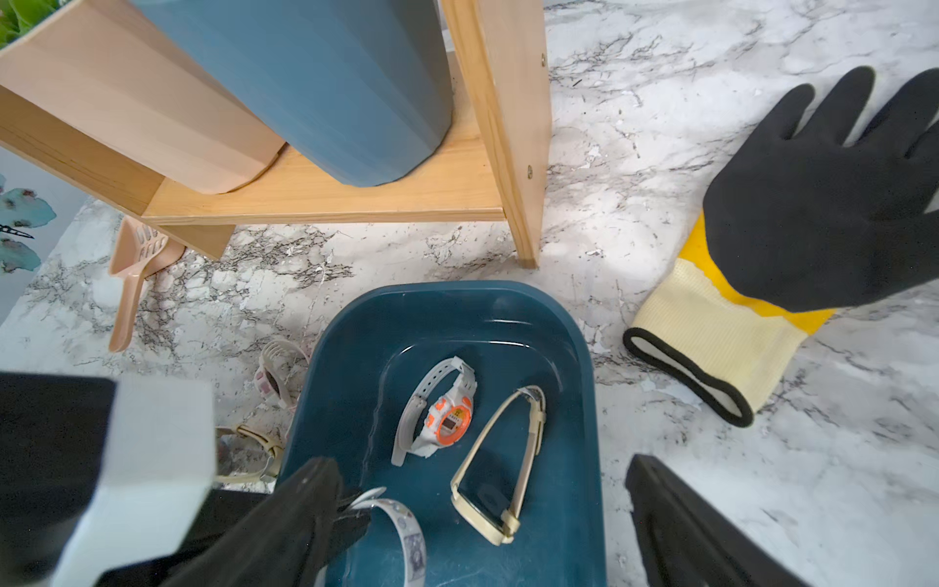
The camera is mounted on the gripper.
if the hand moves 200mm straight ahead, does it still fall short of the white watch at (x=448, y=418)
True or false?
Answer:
False
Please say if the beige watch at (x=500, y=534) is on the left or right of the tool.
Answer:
Right
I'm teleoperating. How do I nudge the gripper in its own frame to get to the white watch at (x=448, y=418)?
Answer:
Left by 0.6in / down by 2.7in / forward by 3.4in
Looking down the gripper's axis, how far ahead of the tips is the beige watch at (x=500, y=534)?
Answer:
1.6in
